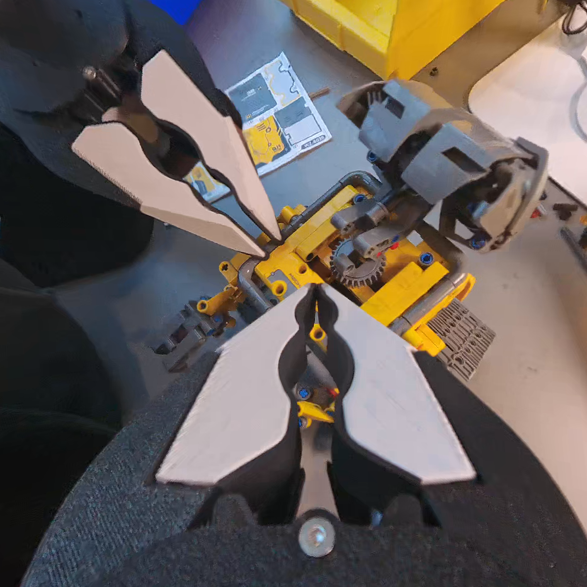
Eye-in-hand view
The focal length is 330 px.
point-to-point distance the surface at (329, 61)–the surface at (261, 62) = 0.079 meters.
more remote of the surface at (497, 400) and the surface at (515, 221) = The surface at (497, 400).
the surface at (545, 39) depth estimate = 0.306 meters.
front-most of the surface at (33, 289), the surface at (261, 62) = The surface at (33, 289).
the surface at (556, 427) depth = 0.210 meters.
Euclidean distance the surface at (515, 221) to the surface at (33, 289) = 0.370 meters.
the surface at (556, 427) / the surface at (545, 39) distance = 0.341 meters.
